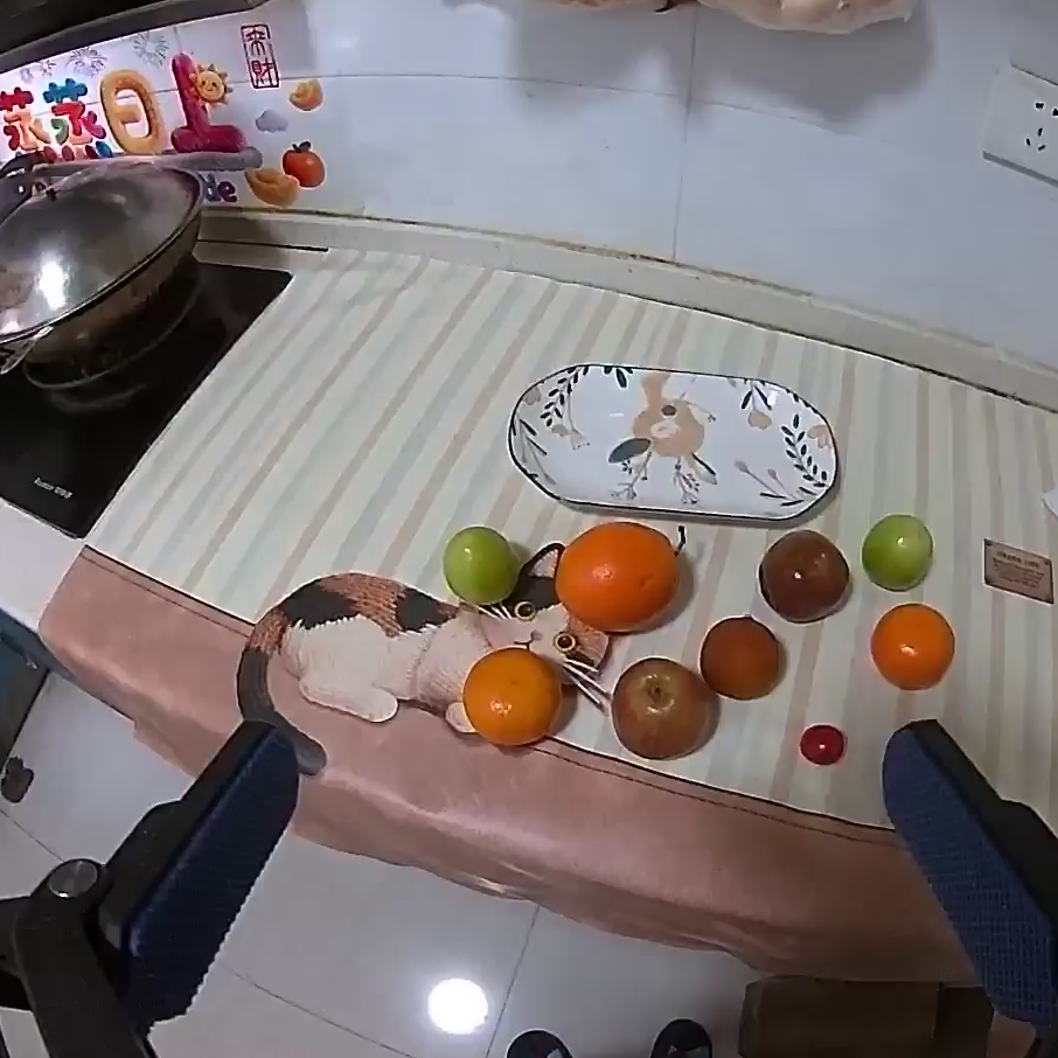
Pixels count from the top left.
- Return the name of the smaller real object: the dark brownish fruit @ 740,659 or the oval patterned plate @ 604,437.
(1) the oval patterned plate
(2) the dark brownish fruit
- 2
- Across the image, toward the green apple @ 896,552, which way does the oval patterned plate @ 604,437 need to go? Left or right?
(1) right
(2) left
- 1
- can you tell me if the oval patterned plate @ 604,437 is down or up from the dark brownish fruit @ 740,659 in the picture?
(1) down
(2) up
- 2
- Which side of the image should the dark brownish fruit @ 740,659 move toward to become horizontally centred?
(1) right
(2) left
- 2
